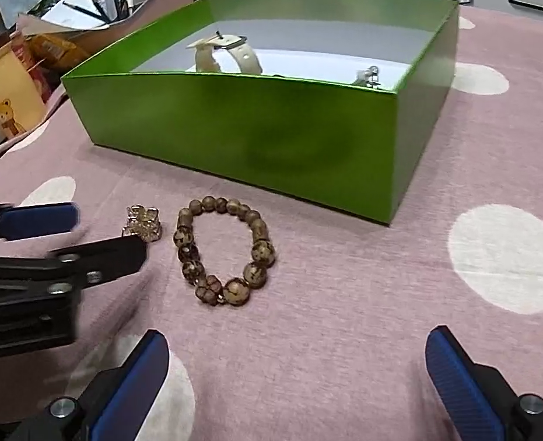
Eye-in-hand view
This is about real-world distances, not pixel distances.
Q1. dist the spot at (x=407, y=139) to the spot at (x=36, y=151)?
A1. It comes to 37.3 cm.

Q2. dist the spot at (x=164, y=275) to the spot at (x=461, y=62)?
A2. It comes to 33.0 cm.

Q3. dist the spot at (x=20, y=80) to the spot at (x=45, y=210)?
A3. It comes to 30.5 cm.

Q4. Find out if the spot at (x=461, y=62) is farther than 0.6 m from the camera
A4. No.

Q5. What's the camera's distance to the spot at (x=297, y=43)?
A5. Roughly 34.6 cm.

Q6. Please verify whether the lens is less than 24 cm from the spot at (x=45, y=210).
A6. Yes.

